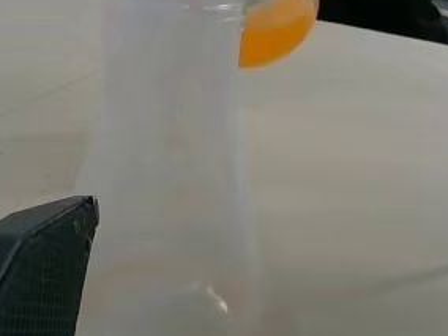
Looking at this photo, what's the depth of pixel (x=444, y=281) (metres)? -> 0.295 metres
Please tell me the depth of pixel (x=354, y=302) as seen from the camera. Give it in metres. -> 0.273 metres
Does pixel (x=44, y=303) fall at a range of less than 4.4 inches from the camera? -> yes
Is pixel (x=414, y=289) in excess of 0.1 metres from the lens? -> yes
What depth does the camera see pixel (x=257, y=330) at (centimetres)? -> 24.9 centimetres
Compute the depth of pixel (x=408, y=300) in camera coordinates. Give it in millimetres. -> 279 millimetres
